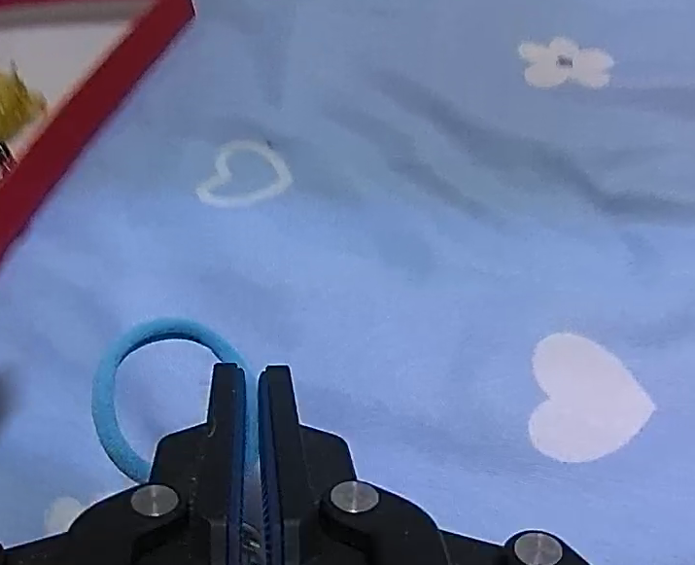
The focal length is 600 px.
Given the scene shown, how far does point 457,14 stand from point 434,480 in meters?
0.209

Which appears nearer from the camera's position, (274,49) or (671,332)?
(671,332)

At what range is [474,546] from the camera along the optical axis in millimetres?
79

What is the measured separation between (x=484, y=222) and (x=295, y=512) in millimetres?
134

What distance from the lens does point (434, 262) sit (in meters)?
0.187

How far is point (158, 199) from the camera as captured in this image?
224mm

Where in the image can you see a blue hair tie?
(124, 387)

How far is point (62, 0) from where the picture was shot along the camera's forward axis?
0.318 m

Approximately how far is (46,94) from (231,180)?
148 millimetres

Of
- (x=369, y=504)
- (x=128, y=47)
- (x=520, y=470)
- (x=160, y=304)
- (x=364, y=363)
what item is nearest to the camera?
(x=369, y=504)

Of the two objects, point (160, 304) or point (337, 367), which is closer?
point (337, 367)

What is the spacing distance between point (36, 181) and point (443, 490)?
0.648ft

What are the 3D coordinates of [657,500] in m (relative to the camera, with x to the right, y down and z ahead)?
(0.080, 0.056, 0.131)

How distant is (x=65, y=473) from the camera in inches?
6.29

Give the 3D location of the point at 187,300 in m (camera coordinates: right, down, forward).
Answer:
(-0.053, 0.006, 0.193)

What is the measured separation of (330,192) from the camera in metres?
0.211

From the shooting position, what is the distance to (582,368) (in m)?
0.156

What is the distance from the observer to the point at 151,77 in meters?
0.274
